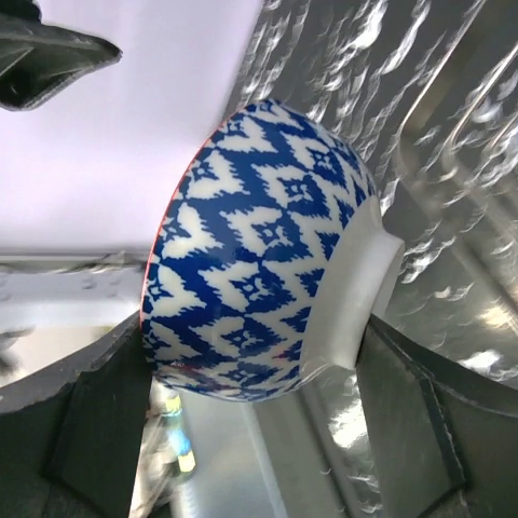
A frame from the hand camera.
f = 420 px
- More than 6 in wide: is that true of the blue-and-white bowl?
[A] Yes
[B] No
- B
- What is the depth value of the blue-and-white bowl?
[A] 4.4 in
[B] 7.8 in
- A
- how long the blue-and-white bowl in real life
[A] 3.7 in
[B] 17.5 in
[C] 6.2 in
[D] 10.4 in
- A
